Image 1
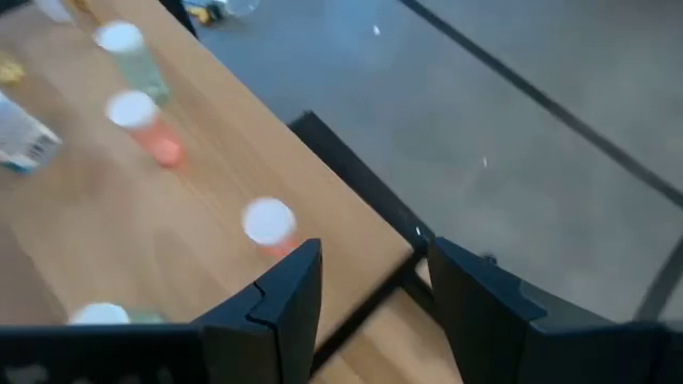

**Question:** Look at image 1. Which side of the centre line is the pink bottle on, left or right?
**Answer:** left

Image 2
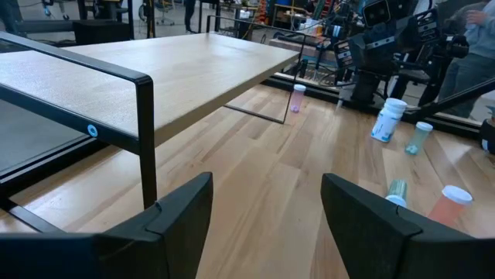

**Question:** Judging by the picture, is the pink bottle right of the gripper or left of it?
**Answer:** right

